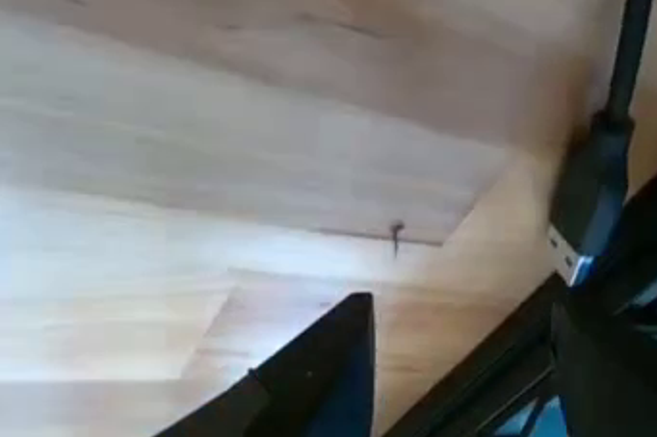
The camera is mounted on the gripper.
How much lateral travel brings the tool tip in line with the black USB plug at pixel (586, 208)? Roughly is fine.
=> Right 1 inch.
